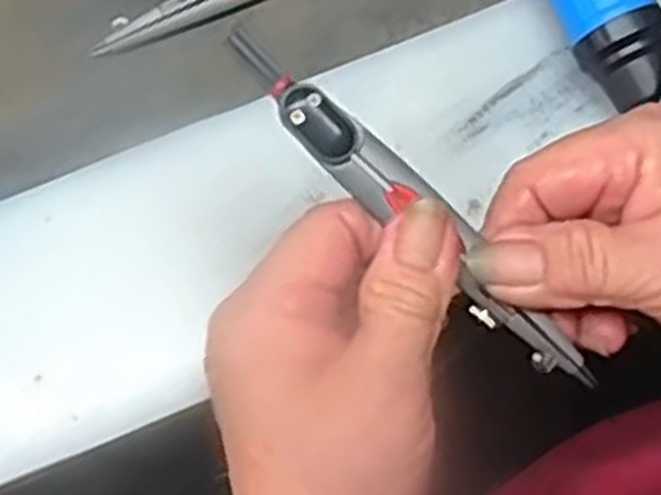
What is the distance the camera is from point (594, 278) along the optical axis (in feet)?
0.804

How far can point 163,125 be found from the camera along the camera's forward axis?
36.7 centimetres

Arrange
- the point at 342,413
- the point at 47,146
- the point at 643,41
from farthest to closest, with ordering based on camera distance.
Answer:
the point at 47,146
the point at 643,41
the point at 342,413

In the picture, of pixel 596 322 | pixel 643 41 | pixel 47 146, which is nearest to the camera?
pixel 596 322

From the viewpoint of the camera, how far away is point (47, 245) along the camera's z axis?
0.357 metres

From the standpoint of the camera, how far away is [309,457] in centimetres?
23.0

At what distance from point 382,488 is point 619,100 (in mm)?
178

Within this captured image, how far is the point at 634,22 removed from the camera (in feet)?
1.076

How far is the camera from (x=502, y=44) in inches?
14.13

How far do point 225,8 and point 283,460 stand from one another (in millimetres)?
197

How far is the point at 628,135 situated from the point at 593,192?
0.017 m

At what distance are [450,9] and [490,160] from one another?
6.3cm

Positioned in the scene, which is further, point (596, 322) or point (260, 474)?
point (596, 322)

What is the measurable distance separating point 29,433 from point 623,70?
0.240 metres

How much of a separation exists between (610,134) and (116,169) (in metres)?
0.189

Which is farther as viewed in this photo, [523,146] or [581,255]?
[523,146]

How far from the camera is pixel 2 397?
0.345 m

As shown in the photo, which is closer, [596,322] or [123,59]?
[596,322]

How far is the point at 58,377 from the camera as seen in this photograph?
0.348 m

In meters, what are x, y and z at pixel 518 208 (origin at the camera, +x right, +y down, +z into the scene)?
(0.051, -0.010, 0.259)

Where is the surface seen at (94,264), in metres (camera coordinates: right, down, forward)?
(-0.083, 0.006, 0.355)

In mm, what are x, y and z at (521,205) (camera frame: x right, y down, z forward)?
(52, -11, 258)

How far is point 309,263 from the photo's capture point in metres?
0.249
